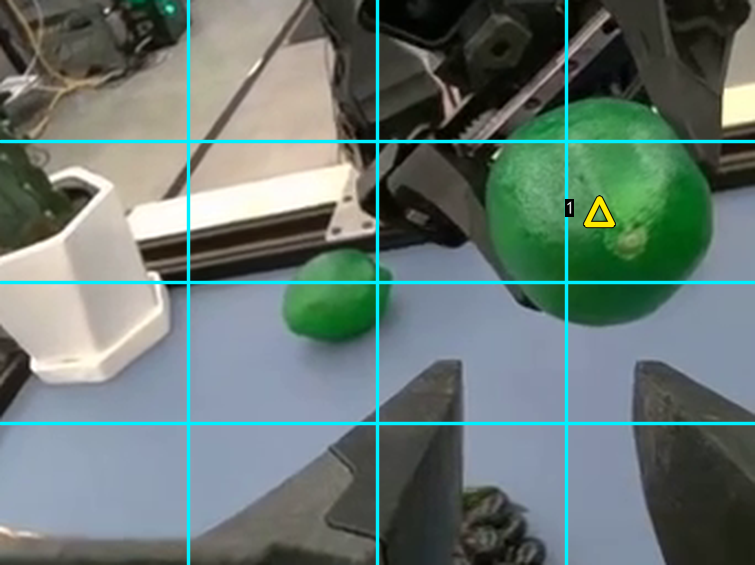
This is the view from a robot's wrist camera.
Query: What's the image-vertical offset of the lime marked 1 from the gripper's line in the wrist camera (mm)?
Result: up by 9 mm
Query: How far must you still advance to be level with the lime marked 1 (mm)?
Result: 81 mm
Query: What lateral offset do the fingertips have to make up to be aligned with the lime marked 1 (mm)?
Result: right by 19 mm
